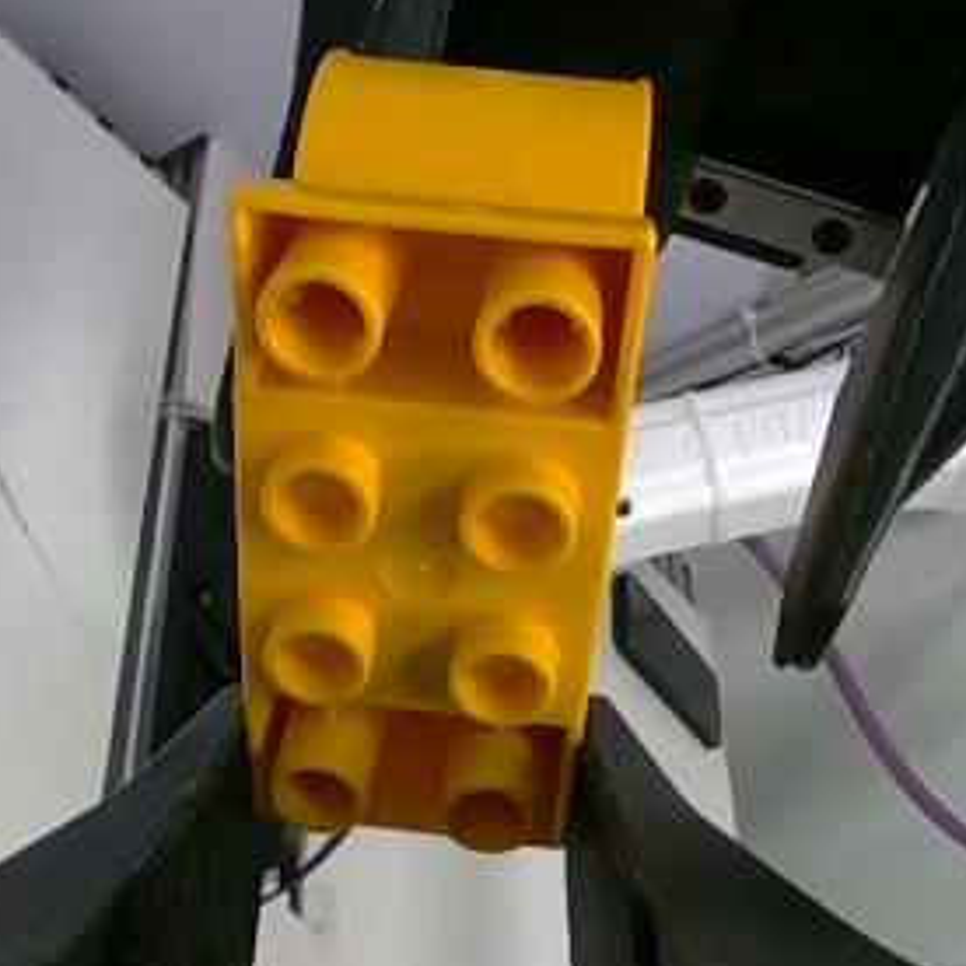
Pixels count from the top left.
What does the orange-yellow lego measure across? roughly 0.031 meters
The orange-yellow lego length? roughly 0.068 meters
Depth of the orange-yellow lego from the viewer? roughly 0.105 meters
